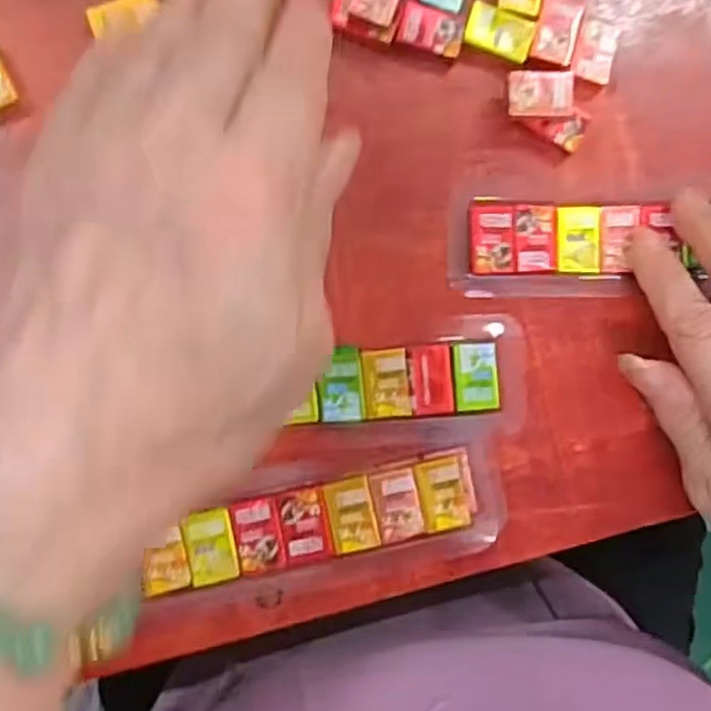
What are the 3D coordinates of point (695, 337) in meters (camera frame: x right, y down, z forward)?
(0.123, -0.007, 0.252)

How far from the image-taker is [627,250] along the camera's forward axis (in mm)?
276

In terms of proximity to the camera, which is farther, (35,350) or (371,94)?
(371,94)

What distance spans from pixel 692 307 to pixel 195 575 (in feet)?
0.664

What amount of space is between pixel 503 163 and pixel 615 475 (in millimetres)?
133

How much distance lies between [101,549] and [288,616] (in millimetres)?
151

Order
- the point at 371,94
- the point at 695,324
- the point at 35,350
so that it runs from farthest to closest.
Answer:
the point at 371,94 → the point at 695,324 → the point at 35,350

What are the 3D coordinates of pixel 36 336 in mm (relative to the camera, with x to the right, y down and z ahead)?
(-62, -4, 145)

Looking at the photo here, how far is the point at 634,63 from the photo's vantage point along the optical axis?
282 mm

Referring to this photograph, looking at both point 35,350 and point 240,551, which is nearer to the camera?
point 35,350

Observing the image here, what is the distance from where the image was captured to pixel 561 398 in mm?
284

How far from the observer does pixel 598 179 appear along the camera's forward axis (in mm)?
285

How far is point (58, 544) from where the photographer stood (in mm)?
144

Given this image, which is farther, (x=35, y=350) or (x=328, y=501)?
(x=328, y=501)

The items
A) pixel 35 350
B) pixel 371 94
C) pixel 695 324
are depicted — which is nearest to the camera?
pixel 35 350

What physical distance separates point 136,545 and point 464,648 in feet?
0.710

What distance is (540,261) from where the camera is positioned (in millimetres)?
276

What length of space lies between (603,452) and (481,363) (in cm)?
6.3

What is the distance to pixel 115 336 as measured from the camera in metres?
0.145

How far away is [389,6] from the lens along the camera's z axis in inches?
10.44

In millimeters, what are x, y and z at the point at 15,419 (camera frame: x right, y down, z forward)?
(-64, 12, 143)

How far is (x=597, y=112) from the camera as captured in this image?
11.18 inches

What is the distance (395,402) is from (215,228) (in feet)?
0.449
